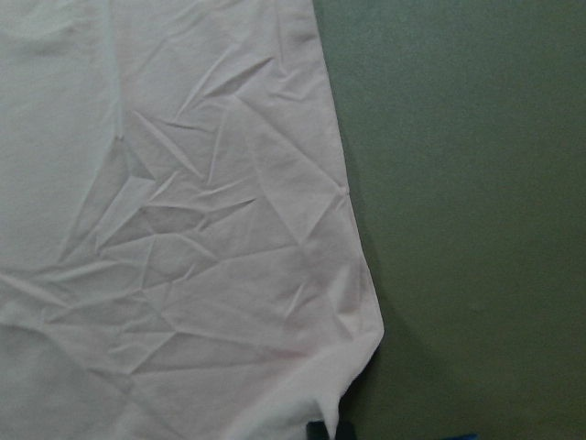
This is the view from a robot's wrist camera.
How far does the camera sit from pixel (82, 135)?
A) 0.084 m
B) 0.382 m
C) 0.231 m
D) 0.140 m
C
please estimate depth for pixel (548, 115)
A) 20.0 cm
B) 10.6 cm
A
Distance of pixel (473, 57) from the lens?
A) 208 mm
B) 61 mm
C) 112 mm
A
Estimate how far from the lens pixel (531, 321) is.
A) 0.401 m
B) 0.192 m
B
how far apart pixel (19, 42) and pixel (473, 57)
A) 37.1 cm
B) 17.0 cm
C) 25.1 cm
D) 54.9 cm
C
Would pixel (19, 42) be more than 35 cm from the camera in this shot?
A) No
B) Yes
A
